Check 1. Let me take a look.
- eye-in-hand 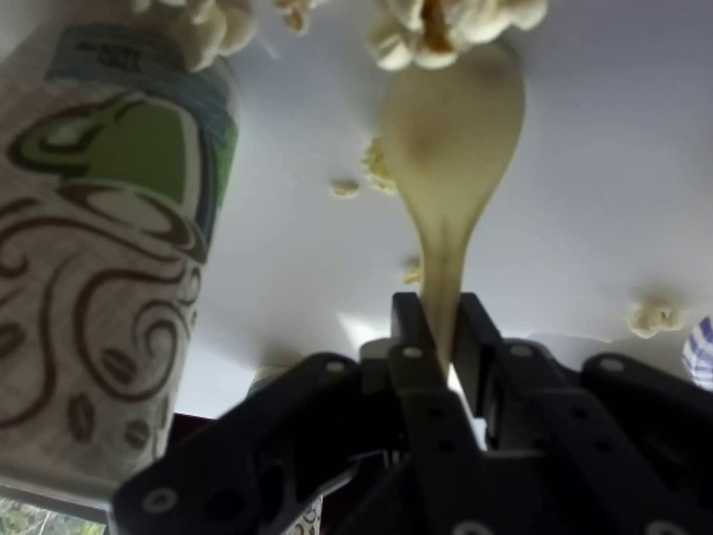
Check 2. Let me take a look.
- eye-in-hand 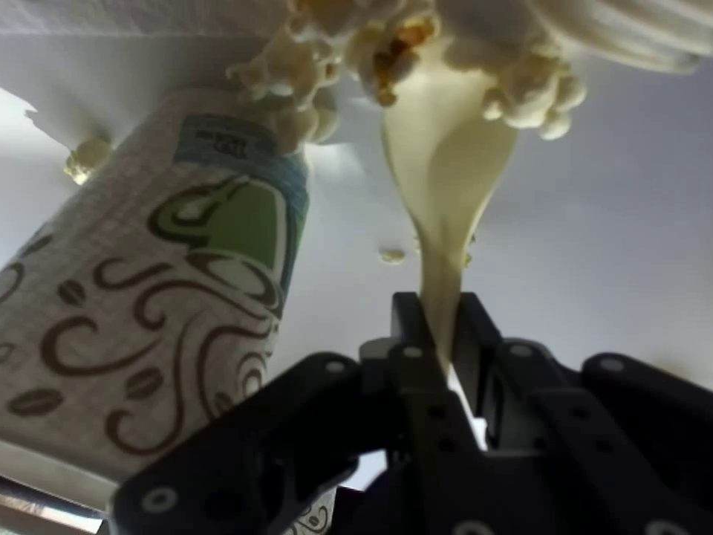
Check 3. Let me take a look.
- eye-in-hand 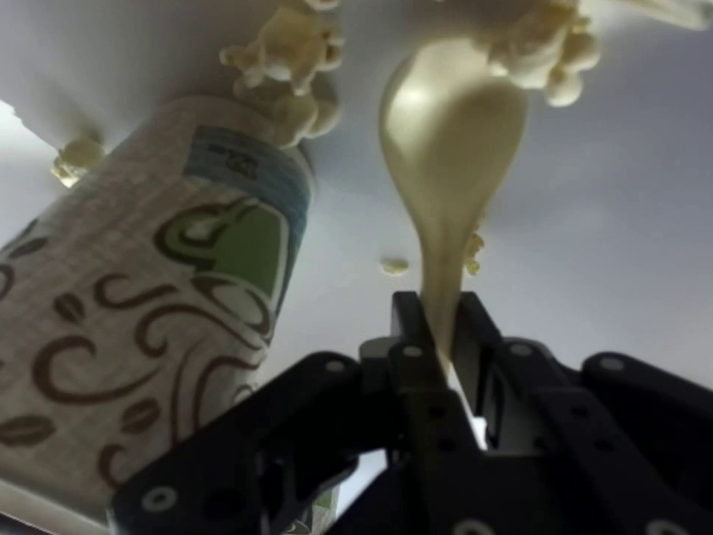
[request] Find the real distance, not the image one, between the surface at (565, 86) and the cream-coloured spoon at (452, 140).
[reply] about 2.8 cm
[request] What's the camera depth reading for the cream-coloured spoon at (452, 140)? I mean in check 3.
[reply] about 13.8 cm
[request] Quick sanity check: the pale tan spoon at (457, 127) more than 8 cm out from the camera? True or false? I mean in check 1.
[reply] true
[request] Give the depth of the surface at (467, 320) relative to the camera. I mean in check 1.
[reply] about 14.9 cm
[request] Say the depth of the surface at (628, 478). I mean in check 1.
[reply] about 8.1 cm
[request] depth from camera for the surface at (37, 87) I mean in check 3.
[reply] about 17.8 cm
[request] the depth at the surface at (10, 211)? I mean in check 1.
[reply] about 9.8 cm
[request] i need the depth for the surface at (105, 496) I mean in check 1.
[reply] about 9.5 cm
